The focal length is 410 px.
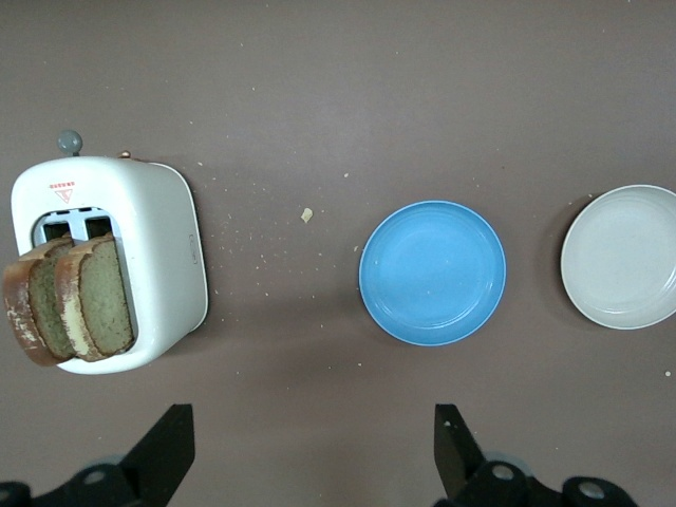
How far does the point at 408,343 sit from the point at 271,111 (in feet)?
1.218

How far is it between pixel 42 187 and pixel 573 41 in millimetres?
647

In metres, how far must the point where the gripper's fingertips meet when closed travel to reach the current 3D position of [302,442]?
0.491

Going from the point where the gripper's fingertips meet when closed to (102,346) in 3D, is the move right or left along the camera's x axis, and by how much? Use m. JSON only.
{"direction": "left", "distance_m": 0.202}

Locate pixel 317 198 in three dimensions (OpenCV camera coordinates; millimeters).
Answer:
(-32, -82, 557)

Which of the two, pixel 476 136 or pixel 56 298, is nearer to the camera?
pixel 56 298

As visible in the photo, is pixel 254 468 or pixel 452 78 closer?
pixel 452 78

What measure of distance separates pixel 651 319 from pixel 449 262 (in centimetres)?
29.5

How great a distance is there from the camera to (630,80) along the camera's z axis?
541 millimetres

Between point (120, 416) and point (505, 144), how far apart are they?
2.197 ft

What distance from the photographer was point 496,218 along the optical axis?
56.4 centimetres

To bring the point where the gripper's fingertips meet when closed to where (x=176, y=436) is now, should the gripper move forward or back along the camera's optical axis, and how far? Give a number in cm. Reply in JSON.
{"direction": "back", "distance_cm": 2.9}

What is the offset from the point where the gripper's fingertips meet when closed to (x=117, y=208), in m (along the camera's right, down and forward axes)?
(-0.209, -0.111, 0.234)

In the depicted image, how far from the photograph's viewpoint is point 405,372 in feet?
1.945

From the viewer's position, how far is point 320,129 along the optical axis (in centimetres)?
54.5

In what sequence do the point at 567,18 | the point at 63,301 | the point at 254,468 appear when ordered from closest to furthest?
the point at 63,301 < the point at 567,18 < the point at 254,468

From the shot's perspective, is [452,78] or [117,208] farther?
[452,78]

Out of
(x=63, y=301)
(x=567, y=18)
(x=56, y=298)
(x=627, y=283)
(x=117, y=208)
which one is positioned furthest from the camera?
(x=627, y=283)

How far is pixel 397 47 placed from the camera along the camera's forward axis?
531 millimetres

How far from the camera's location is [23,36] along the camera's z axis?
52.3 centimetres

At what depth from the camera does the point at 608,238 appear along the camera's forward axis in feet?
1.845

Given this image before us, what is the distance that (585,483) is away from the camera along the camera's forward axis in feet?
0.320

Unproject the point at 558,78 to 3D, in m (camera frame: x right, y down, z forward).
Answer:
(0.289, -0.239, 0.540)

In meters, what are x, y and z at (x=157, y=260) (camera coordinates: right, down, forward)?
(-0.192, 0.002, 0.426)

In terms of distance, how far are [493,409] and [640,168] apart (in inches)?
15.58

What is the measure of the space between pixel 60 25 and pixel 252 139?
0.923 feet

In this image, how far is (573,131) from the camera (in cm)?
54.9
